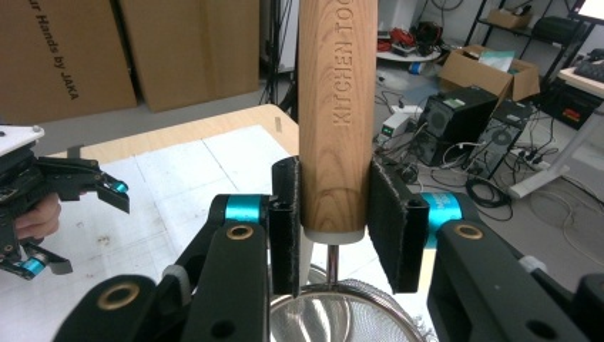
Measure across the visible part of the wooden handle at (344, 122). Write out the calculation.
Physical size ≈ 2.2 cm
Opposite edges: (299, 122), (372, 122)
Apparent size = 372 − 299 = 73 px
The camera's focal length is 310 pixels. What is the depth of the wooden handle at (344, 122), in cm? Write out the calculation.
Depth = focal length × physical size / apparent size = 310 × 2.2 / 73 = 9.3 cm
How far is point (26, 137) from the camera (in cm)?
27.4
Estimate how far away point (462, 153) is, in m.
1.707
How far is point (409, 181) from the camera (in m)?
1.625
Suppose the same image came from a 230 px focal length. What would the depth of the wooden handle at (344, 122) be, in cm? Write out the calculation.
Depth = focal length × physical size / apparent size = 230 × 2.2 / 73 = 6.9 cm
